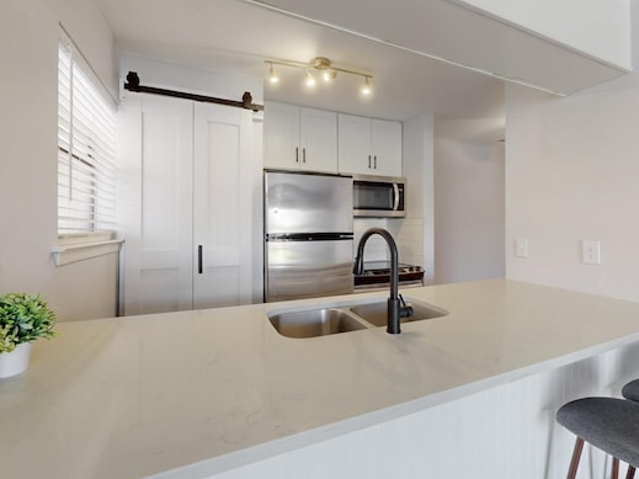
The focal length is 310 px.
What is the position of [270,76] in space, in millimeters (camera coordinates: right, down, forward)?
(-363, -1214, 2309)

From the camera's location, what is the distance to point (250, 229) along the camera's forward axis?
2486 mm

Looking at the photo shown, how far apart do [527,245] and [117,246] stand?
2.61 m

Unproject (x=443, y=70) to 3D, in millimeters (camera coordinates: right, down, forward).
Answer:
(918, -1243, 2252)

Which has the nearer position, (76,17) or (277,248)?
(76,17)

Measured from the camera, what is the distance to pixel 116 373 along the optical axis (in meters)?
0.74

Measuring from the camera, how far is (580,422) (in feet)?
3.35

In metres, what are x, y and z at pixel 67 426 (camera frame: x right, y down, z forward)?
(-0.42, 0.31, 0.55)

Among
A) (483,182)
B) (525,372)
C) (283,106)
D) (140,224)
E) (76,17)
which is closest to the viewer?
(525,372)

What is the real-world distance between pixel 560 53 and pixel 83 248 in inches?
88.8

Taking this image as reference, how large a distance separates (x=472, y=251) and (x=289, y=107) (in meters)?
3.12

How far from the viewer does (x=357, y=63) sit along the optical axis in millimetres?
2183

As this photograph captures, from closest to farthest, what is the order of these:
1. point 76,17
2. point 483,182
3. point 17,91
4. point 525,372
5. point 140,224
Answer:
point 525,372
point 17,91
point 76,17
point 140,224
point 483,182

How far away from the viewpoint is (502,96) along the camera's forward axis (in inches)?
107

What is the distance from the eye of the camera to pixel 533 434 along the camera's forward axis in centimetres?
127

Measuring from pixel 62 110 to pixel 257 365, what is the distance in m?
1.35

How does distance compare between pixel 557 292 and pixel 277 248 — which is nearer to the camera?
pixel 557 292

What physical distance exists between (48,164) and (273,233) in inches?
58.8

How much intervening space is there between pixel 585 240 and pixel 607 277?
8.1 inches

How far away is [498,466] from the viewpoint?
1183 mm

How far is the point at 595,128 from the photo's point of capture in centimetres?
157

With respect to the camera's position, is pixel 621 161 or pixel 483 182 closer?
pixel 621 161

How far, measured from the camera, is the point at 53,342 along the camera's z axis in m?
0.91
